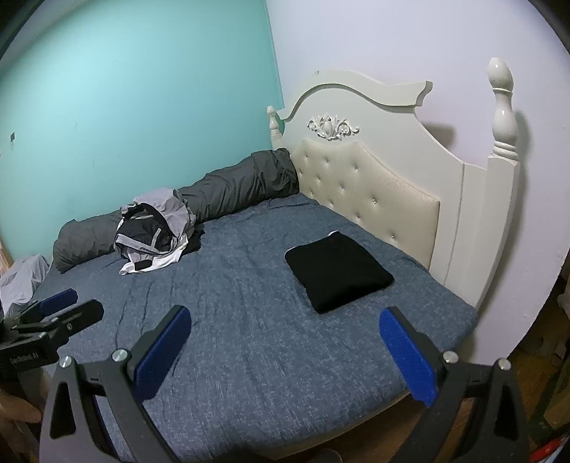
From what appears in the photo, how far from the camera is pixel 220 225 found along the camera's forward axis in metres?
1.149

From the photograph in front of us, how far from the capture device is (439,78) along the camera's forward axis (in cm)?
39.5

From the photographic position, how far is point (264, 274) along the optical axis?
737 millimetres

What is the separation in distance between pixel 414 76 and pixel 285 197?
35.92 inches

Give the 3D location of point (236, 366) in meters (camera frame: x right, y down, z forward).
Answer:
(-0.110, 0.295, 0.434)

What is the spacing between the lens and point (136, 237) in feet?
2.943

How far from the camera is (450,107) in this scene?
1.343 ft

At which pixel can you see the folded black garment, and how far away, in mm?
(338, 272), 589 mm

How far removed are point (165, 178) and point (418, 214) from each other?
1425 mm

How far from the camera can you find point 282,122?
139.8 cm

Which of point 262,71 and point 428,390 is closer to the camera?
point 428,390

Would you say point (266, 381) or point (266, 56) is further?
point (266, 56)

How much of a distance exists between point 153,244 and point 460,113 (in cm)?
121.4

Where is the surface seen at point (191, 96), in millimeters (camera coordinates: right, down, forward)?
(-587, -863, 1177)

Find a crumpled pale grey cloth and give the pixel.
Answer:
[20,282]

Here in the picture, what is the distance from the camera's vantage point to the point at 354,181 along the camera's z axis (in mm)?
780

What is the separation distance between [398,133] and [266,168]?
0.800 m

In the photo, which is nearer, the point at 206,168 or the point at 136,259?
the point at 136,259

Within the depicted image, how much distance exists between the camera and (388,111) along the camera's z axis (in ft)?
1.721
